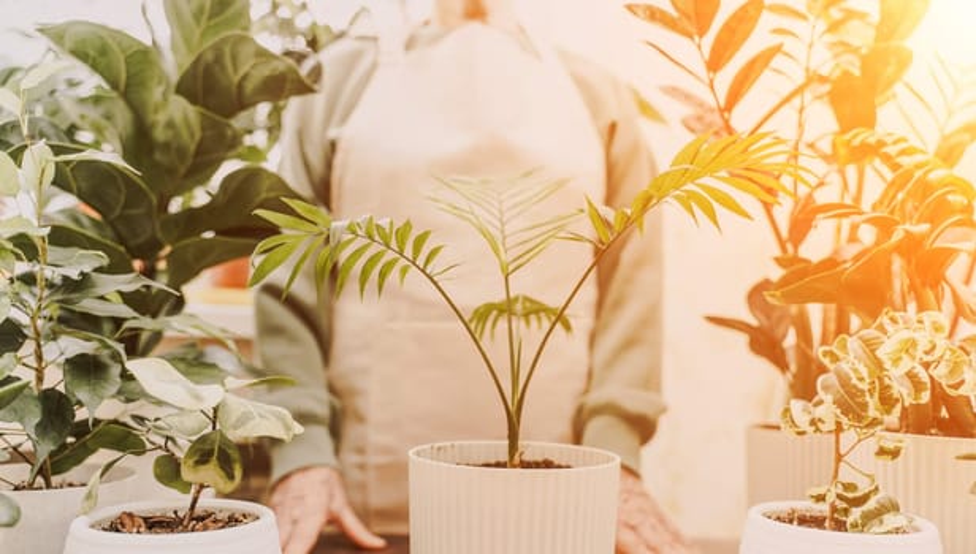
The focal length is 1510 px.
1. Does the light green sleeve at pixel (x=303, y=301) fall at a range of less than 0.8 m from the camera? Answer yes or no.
no
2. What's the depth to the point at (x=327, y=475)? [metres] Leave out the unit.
1.76
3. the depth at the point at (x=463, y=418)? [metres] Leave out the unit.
1.78
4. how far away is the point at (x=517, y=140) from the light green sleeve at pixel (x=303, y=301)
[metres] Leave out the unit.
0.32
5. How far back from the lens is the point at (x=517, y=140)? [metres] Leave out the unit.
1.80
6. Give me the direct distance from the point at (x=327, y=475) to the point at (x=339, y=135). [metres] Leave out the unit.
0.40
